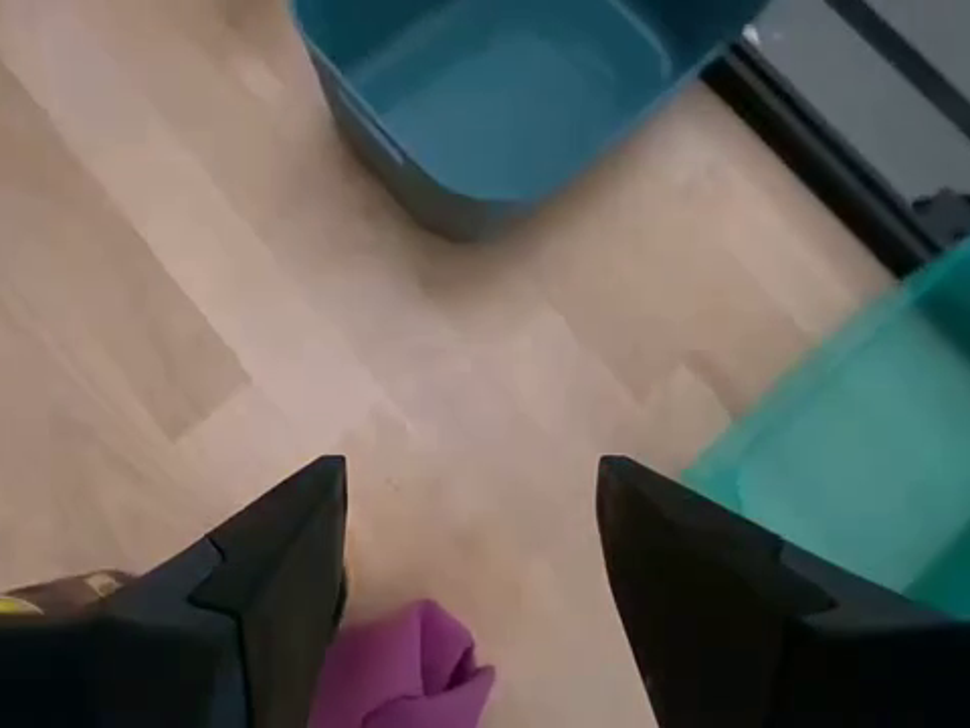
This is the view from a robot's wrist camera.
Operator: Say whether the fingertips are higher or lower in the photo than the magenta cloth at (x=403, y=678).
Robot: Higher.
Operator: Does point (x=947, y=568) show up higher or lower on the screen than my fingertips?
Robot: Lower.
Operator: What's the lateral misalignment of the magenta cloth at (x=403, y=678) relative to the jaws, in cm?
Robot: Left by 1.4 centimeters.
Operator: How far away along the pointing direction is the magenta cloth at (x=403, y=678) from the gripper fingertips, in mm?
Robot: 95 millimeters.
